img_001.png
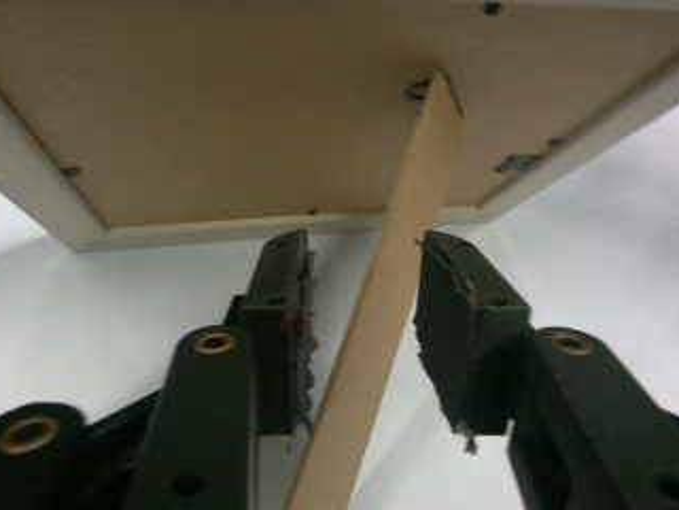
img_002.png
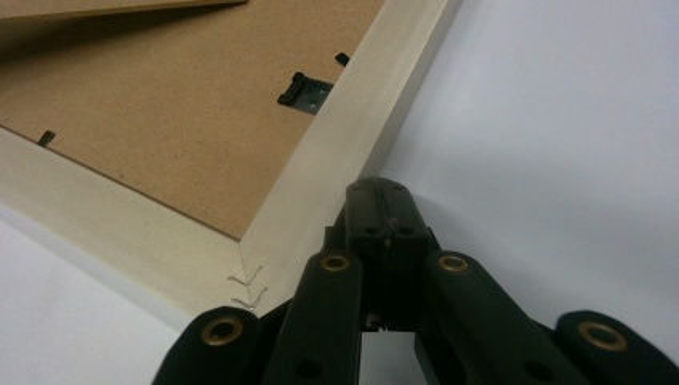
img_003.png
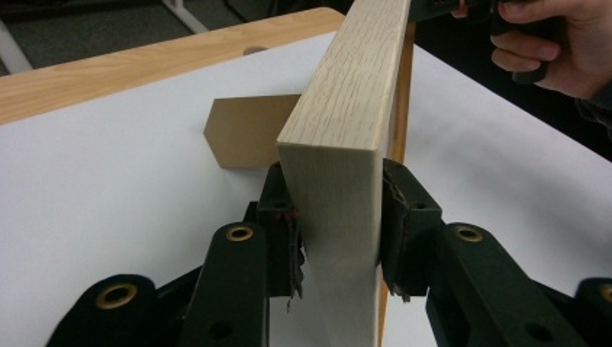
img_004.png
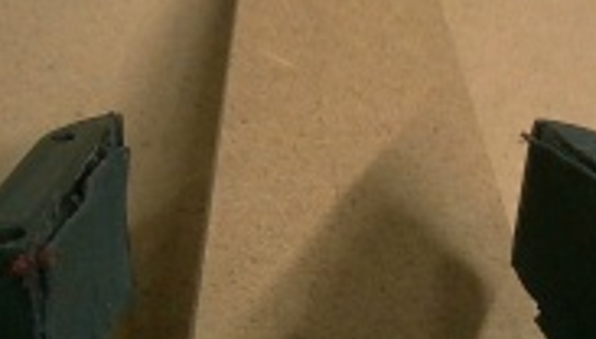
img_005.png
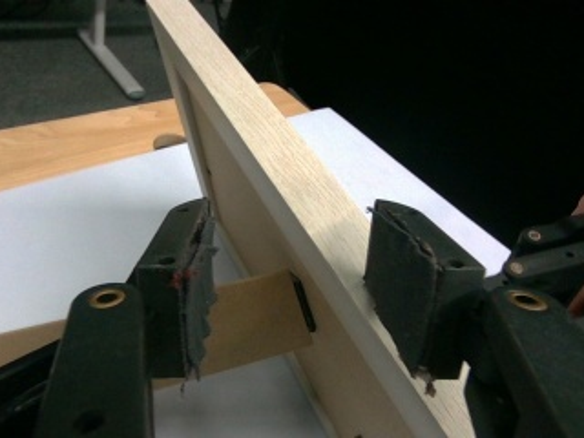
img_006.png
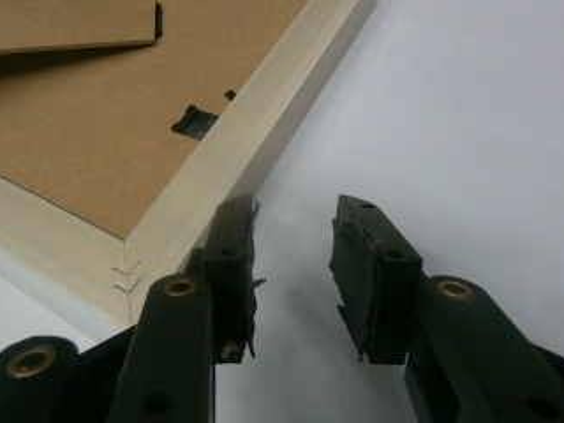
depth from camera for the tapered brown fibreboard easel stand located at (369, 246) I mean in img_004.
It's roughly 9.6 cm from the lens.
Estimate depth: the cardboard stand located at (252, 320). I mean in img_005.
I'd say 17.5 cm.
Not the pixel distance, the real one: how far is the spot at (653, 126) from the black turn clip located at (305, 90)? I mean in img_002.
roughly 11.8 cm
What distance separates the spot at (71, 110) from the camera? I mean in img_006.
The depth is 16.6 cm.
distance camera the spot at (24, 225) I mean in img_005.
Somewhere near 28.5 cm.
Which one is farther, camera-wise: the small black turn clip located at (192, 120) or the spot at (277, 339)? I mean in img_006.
The small black turn clip located at (192, 120) lies farther out.
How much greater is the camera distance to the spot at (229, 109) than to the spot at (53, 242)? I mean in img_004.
The spot at (229, 109) sits 3.0 cm further back.
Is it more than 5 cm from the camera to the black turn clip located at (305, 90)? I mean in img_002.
yep
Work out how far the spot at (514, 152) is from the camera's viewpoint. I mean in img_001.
Looks like 21.1 cm.
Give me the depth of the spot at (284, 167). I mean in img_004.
It's roughly 9.8 cm from the lens.
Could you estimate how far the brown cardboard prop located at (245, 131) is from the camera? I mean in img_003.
It's 26.8 cm away.
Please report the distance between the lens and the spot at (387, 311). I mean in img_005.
8.7 cm, roughly.
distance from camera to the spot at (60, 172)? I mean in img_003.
About 25.1 cm.
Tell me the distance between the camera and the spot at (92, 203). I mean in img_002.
Approximately 11.5 cm.
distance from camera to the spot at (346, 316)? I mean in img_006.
Roughly 9.5 cm from the viewpoint.
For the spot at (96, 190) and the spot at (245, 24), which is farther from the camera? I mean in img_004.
The spot at (245, 24) is deeper.
